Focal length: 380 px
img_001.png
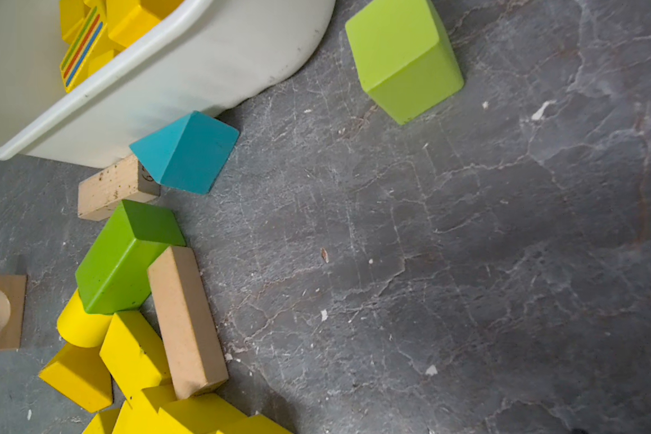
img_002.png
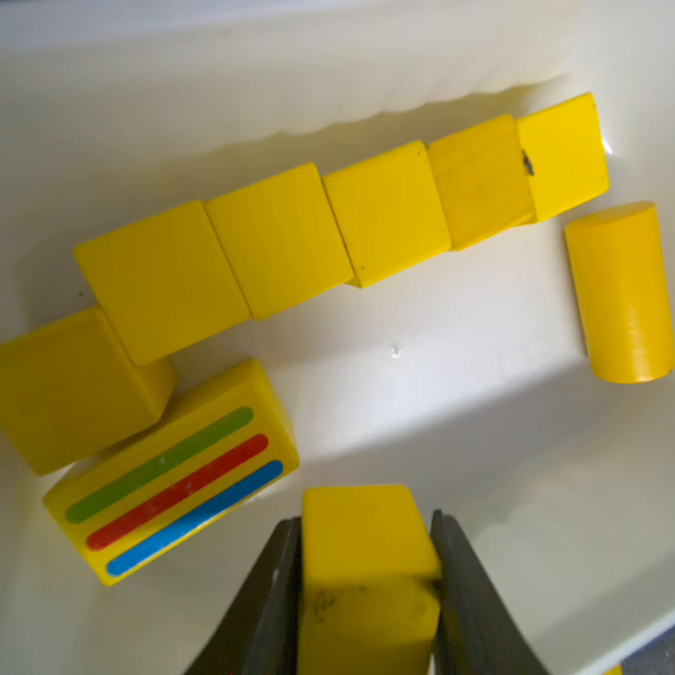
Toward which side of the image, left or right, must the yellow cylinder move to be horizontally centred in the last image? Left
